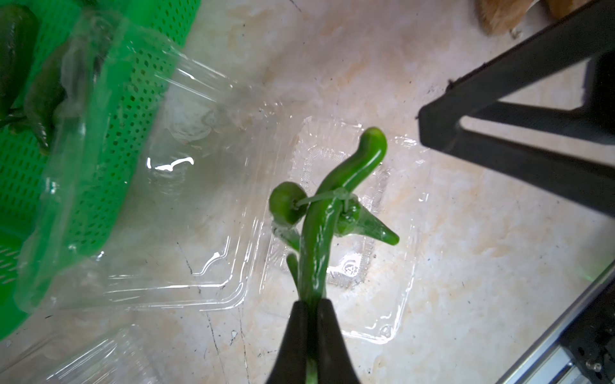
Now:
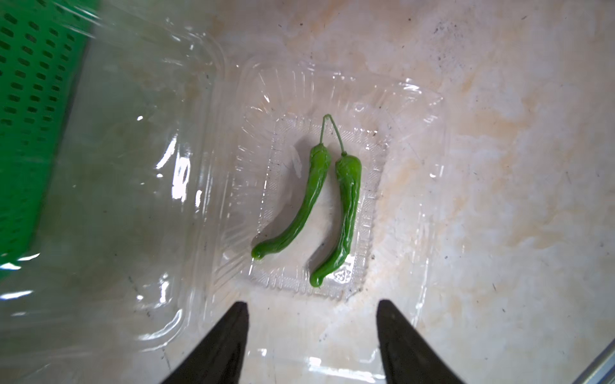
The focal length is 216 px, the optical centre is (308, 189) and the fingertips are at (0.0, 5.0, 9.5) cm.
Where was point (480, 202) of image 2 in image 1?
[455, 219]
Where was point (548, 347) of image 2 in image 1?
[501, 332]
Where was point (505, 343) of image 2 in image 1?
[469, 327]
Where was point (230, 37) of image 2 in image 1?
[278, 84]
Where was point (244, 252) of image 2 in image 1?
[278, 248]
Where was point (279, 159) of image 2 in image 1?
[308, 178]
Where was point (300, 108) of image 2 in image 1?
[327, 142]
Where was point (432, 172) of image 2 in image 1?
[420, 197]
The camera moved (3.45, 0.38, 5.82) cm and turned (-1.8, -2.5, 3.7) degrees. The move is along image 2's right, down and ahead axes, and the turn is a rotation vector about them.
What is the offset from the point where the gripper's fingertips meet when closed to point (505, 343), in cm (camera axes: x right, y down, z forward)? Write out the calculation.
Same point in image 1: (469, 327)
Lens distortion: small
Without the rotation = (469, 327) rotated by (1.8, 2.5, -3.7) degrees = (490, 311)
Disparity in y = 311 − 343 = -32 px
Pixels from centre = 311 − 189 = 122 px
Depth = (focal length × move down − pixels from centre × move ahead) / disparity = (216 × 0.38 − 122 × 5.82) / (-32) = (82.08 − 710.04) / (-32) = -627.96 / (-32) = 19.6 cm
Right of the camera ≈ 18.0 cm
Down from the camera ≈ 13.2 cm
From the fingertips = (right, down, depth) − fingertips = (18.0, 13.2, 19.6) − (0.0, 5.0, 9.5) = (18.0, 8.2, 10.1) cm
Between the fingers? no
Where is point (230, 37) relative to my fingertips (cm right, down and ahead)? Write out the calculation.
Same point in image 1: (278, 84)
Lens distortion: small
Without the rotation = (278, 84) rotated by (1.8, 2.5, -3.7) degrees = (280, 78)
Disparity in x = 280 − 230 = 50 px
Pixels from centre = 280 − 308 = -28 px
Depth = (focal length × move right − pixels from centre × move ahead) / disparity = (216 × 3.45 − (-28) × 5.82) / 50 = (745.2 − (-162.96)) / 50 = 908.16 / 50 = 18.2 cm
Right of the camera ≈ -6.7 cm
Down from the camera ≈ -12.1 cm
From the fingertips = (right, down, depth) − fingertips = (-6.7, -12.1, 18.2) − (0.0, 5.0, 9.5) = (-6.7, -17.1, 8.7) cm
Between the fingers? no
